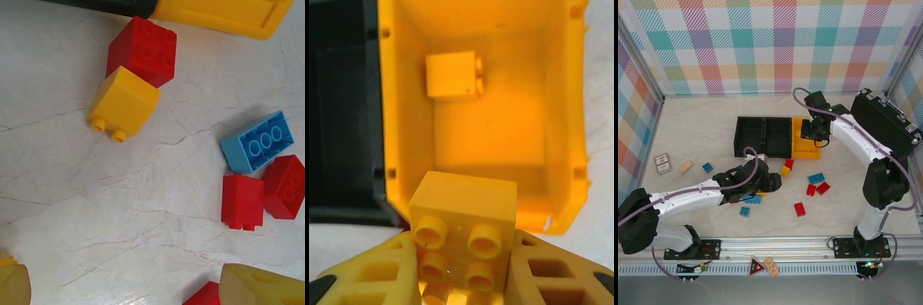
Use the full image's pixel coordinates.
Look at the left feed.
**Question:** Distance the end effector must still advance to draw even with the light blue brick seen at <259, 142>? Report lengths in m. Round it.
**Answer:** 0.16 meters

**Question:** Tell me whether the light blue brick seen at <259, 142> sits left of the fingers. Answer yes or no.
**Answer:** no

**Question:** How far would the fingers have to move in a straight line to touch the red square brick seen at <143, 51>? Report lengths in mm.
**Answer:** 135 millimeters

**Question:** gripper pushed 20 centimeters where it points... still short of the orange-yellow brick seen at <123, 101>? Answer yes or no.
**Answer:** no

